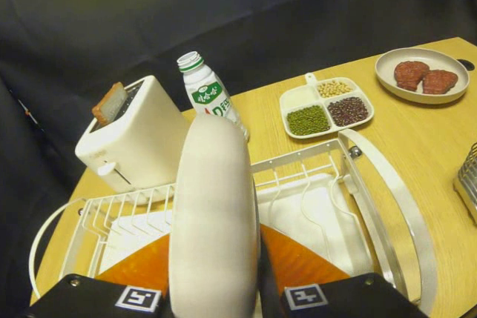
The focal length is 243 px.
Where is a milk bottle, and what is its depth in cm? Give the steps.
Pixel: (208, 92)
Opposite edges: (193, 107), (226, 90)
Size in the image = sqrt((226 - 193)^2 + (107 - 90)^2) = 37 px
Real size ≈ 5.7 cm
Depth = focal length * real size / size in the image = 243 * 5.7 / 37 = 37.4 cm
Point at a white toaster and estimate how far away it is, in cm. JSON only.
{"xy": [134, 141], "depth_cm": 31.2}
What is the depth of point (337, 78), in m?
0.44
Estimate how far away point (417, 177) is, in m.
0.24
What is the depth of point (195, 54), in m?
0.33
